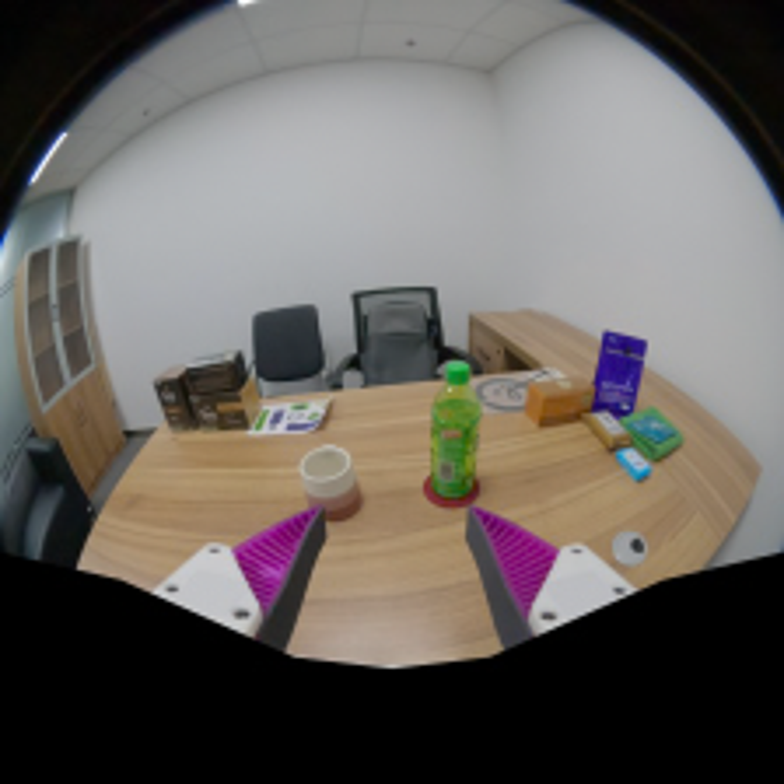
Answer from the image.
**If you read the photo like a line of English text, does the purple carton at x=621, y=358 come before or after the middle?**
After.

**Starting from the centre of the picture, which direction leads away from the brown box at x=558, y=400, right or left?**
Left.

**Which side of the image, right or left, is nearer to the purple carton at x=621, y=358?**
Right.

